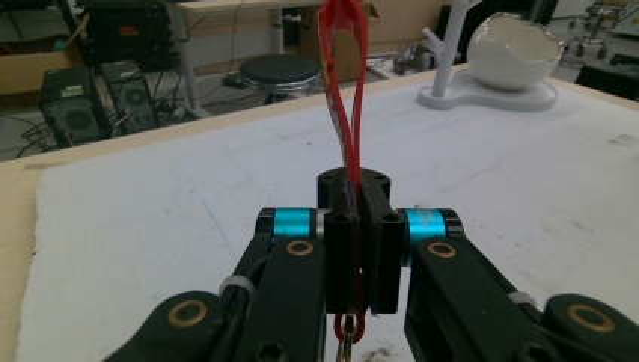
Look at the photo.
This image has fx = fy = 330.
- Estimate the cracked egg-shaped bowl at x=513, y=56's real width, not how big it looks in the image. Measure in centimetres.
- 12.9 cm
